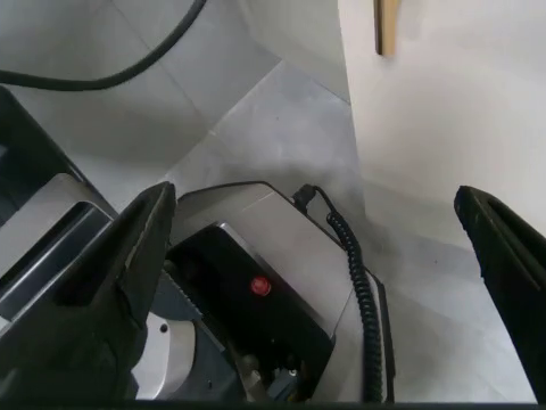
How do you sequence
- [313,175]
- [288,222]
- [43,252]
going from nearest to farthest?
[43,252]
[288,222]
[313,175]

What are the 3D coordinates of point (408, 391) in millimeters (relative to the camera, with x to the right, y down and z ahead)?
(257, 352, 687)

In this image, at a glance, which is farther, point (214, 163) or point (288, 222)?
point (214, 163)

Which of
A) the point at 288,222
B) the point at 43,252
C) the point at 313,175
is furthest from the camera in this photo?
the point at 313,175

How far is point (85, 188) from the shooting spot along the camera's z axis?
426 millimetres

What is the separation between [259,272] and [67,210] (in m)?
0.282

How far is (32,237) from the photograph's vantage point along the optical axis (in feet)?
1.288

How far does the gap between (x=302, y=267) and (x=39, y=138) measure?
1.252ft

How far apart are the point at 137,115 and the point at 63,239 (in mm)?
468

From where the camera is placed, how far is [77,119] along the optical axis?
2.313ft

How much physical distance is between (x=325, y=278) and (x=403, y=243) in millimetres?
298

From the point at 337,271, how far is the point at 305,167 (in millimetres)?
383

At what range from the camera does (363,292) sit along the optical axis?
517 millimetres

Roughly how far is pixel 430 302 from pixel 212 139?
646 millimetres

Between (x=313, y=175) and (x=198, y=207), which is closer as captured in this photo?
(x=198, y=207)

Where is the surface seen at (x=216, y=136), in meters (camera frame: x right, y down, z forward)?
(-0.146, -0.180, 0.973)

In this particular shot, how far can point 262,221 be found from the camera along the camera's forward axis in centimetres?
59.2

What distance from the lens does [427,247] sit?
756 millimetres

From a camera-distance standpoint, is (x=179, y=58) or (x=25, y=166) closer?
(x=25, y=166)

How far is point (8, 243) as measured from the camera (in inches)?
15.64

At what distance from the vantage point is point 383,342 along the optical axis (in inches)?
20.28

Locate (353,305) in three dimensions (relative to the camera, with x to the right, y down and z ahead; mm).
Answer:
(115, 144, 527)

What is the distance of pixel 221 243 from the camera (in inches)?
23.63
